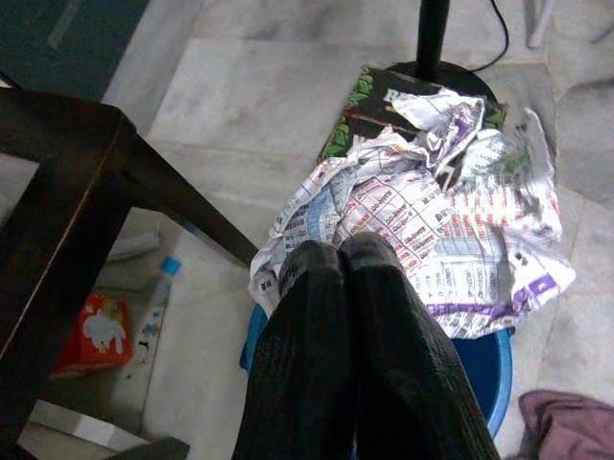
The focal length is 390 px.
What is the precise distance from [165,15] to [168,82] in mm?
206

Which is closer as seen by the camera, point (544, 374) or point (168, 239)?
point (544, 374)

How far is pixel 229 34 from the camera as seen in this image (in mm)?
901

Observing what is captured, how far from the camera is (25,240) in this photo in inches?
11.69

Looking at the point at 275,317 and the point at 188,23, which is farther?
the point at 188,23

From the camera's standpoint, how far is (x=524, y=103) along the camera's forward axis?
0.727m

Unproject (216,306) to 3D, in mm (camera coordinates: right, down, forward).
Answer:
(-170, 144, 709)

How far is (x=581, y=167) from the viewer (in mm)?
678

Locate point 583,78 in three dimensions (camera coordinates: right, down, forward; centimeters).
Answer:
(51.8, -28.3, 72.3)

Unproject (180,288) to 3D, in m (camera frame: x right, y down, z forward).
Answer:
(-0.242, 0.116, 0.730)

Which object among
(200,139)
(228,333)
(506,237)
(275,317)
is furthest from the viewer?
(200,139)

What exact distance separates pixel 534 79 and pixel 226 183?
0.635 metres

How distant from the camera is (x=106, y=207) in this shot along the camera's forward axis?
330 mm

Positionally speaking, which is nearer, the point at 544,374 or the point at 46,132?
the point at 46,132

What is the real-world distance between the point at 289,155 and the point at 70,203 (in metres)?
0.517

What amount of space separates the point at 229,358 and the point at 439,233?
2.039ft

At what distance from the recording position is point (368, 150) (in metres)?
0.131

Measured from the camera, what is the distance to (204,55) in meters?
0.895

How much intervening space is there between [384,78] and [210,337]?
533 mm

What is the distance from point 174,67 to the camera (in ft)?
2.937

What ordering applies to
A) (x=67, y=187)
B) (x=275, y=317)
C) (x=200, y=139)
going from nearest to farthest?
(x=275, y=317), (x=67, y=187), (x=200, y=139)

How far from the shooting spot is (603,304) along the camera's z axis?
61.0cm

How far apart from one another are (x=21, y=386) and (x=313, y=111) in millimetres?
665
